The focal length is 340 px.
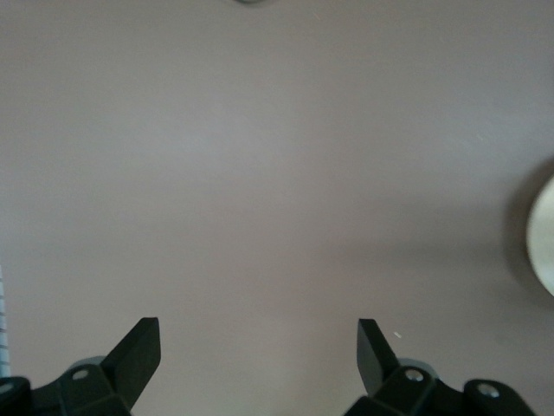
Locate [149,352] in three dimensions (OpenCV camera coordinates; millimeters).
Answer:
(-55, 59, 140)

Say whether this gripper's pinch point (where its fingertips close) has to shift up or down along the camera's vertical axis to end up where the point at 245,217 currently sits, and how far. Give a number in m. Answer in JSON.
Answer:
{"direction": "up", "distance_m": 0.052}

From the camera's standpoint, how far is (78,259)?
69.7cm

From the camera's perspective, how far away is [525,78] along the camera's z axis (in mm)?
568

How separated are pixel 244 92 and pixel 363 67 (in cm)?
21.7

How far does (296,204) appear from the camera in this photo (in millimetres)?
635

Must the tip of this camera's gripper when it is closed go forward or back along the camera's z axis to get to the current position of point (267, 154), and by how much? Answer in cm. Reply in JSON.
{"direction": "forward", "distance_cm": 46.4}

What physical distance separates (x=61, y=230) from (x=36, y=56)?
344 mm

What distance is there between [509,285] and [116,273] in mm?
768

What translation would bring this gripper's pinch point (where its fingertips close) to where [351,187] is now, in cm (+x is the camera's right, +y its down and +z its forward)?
(14.4, -10.7, 45.6)

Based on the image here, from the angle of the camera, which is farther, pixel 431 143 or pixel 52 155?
pixel 52 155

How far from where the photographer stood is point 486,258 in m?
0.613

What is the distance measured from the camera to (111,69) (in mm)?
638

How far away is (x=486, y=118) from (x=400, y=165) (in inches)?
6.50

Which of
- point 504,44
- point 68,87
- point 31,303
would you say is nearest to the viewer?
point 504,44

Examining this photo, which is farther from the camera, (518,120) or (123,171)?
(123,171)

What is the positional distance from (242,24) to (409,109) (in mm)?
336

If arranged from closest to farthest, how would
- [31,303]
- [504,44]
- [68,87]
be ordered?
[504,44] < [68,87] < [31,303]

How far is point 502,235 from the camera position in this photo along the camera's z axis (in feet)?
1.985

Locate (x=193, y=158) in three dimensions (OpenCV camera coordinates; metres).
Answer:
(-0.166, -0.103, 0.644)

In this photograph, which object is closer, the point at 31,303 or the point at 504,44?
the point at 504,44

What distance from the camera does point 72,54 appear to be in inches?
25.29

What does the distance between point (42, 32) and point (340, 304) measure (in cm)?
78.0

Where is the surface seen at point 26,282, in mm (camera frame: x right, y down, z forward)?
(-546, 152, 717)

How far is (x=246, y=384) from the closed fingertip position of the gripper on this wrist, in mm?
612

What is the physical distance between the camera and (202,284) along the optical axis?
0.676 m

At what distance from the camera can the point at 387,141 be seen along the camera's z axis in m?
0.604
